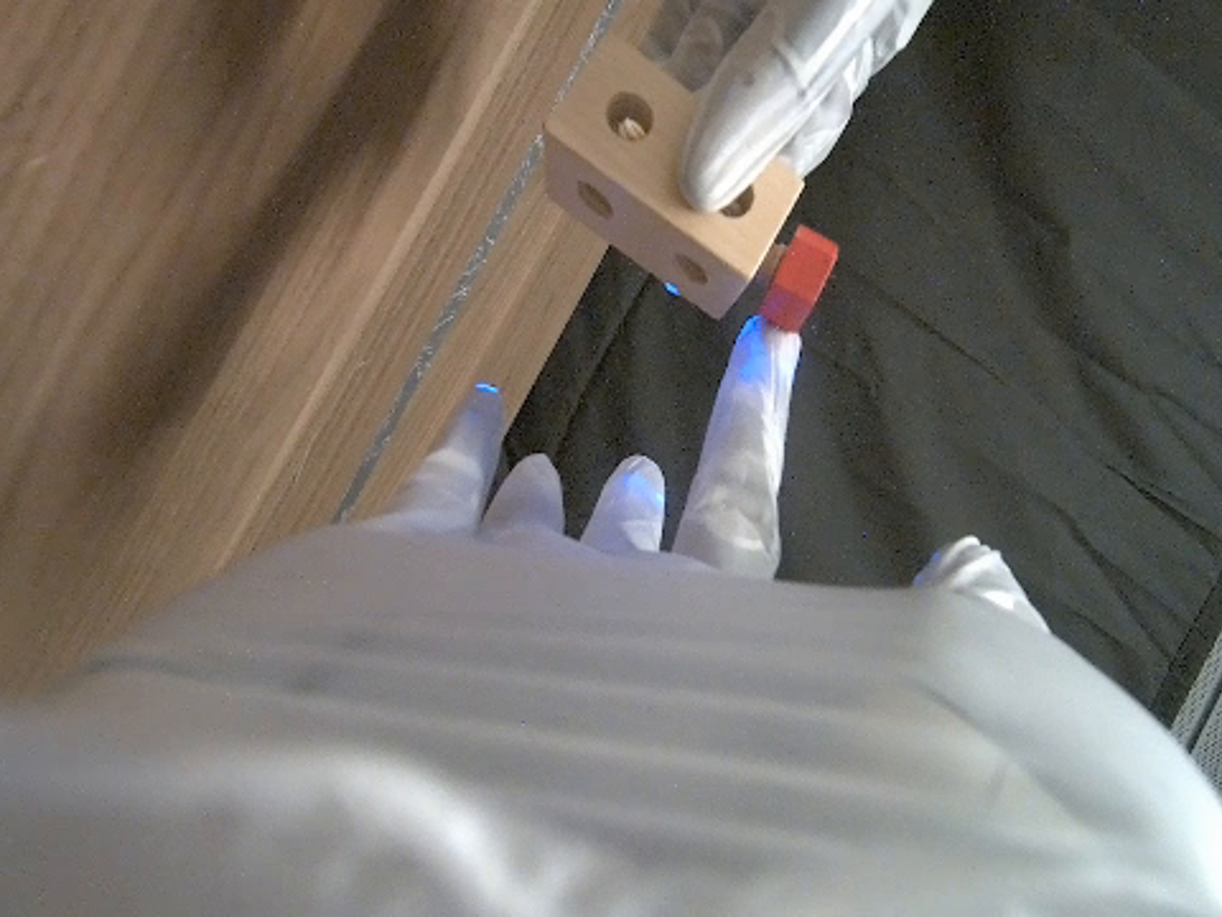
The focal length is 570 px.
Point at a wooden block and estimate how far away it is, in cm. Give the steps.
Location: (612, 161)
Edge pixels: (563, 102), (766, 251)
Size in pixels = sqrt((766 - 563)^2 + (251 - 102)^2) = 252 px
Physical size: about 5.1 cm
Depth = focal length * physical size / size in pixels = 570 * 5.1 / 252 = 11.5 cm
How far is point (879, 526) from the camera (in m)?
0.637
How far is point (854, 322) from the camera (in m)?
0.637
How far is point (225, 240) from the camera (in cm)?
19.5
